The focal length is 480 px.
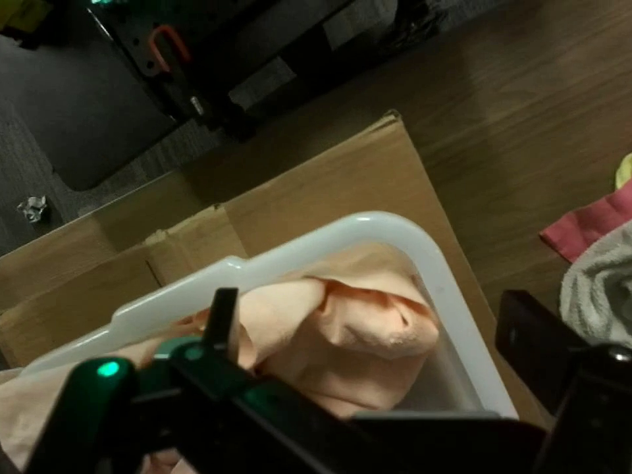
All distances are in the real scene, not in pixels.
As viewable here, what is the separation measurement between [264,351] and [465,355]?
9.9 cm

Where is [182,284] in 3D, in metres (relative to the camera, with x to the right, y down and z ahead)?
(-0.071, 0.025, 0.249)

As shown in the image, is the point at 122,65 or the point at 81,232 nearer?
the point at 122,65

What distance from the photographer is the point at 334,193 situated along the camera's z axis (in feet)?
1.074

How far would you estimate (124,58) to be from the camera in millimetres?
464

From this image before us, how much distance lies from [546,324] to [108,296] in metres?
0.317

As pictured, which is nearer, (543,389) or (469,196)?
(543,389)

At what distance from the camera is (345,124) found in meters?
0.573

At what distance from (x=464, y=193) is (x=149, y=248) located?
1.231 ft

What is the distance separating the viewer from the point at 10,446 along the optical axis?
0.264 m

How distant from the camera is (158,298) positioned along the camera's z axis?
25.2 cm

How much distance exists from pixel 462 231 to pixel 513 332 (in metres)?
0.445

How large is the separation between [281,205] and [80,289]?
0.569ft

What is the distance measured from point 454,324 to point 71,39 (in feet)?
1.514

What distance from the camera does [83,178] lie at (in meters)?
0.505

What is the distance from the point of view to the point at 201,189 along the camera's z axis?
60.7cm

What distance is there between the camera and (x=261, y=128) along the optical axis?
58.4 cm

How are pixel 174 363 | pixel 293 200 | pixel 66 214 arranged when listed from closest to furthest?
pixel 174 363 → pixel 293 200 → pixel 66 214

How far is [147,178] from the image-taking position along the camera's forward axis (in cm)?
139.1

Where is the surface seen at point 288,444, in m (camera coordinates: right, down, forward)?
(-0.005, 0.034, 0.080)

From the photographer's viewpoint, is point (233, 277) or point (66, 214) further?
point (66, 214)

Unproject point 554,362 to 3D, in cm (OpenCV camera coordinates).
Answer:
(6.3, 3.3, 13.3)

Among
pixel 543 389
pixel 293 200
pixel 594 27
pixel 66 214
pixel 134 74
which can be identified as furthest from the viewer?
pixel 66 214
